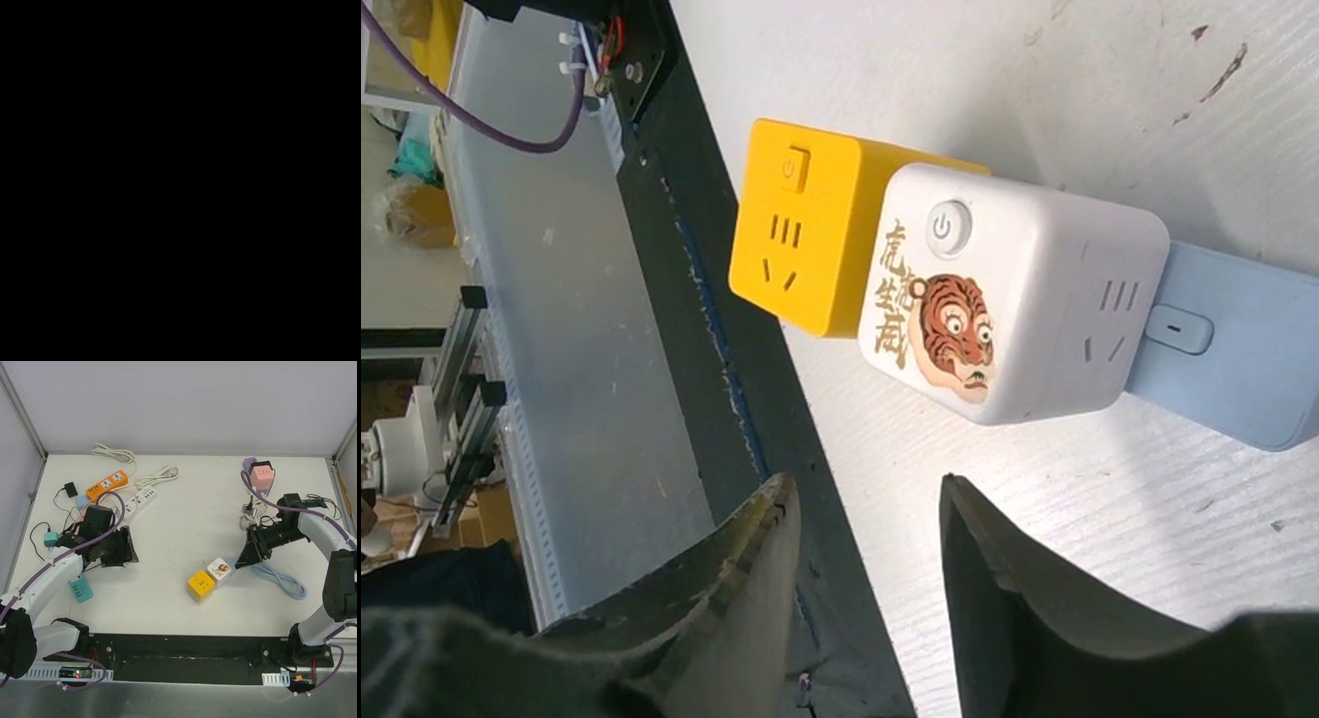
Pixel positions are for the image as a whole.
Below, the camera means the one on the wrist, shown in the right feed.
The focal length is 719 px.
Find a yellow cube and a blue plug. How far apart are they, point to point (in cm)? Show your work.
Yellow cube: at (812, 225), depth ≈ 21.1 cm
Blue plug: at (1253, 368), depth ≈ 17.5 cm
Gap in the image plane ≈ 12.0 cm
Depth gap = 21.1 − 17.5 = 3.6 cm
Straight-line distance = √(gap in the image plane² + depth gap²) = √(12.0² + 3.6²) = 12.5 cm
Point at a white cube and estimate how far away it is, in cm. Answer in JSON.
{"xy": [1010, 291], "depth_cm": 15.9}
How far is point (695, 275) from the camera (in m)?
0.441
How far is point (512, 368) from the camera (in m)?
0.742
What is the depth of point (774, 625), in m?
0.108
